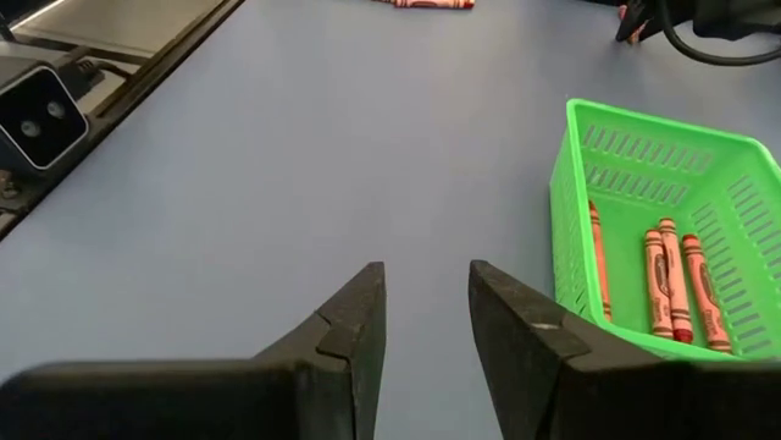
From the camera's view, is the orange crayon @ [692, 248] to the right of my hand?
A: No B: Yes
B: Yes
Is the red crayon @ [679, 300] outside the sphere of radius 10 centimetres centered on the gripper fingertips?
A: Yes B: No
A: Yes
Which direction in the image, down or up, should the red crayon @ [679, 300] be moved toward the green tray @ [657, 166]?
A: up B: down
A: up
